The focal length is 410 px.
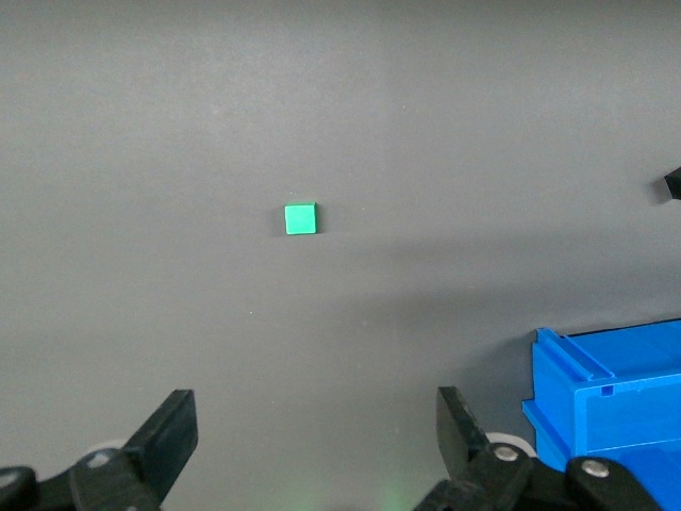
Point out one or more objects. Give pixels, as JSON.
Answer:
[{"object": "black cube", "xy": [673, 182]}]

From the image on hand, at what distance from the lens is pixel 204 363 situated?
0.596m

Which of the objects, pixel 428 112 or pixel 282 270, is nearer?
pixel 428 112

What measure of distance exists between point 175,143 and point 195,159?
3.1 cm

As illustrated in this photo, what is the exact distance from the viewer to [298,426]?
0.624 m

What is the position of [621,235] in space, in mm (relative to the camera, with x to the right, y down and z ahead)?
(376, -33, 553)

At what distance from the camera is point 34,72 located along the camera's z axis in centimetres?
49.6

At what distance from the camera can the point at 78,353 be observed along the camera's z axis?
0.591m

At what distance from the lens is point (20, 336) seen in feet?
1.916

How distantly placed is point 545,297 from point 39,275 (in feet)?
2.297

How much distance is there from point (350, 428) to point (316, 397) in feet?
0.243

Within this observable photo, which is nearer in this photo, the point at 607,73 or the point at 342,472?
the point at 607,73

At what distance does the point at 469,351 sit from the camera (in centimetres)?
59.5

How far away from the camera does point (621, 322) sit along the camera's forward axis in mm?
584

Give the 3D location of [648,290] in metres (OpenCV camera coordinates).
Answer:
(0.427, 0.042, 0.573)

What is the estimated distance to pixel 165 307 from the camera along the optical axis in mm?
574

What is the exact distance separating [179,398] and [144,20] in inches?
19.99
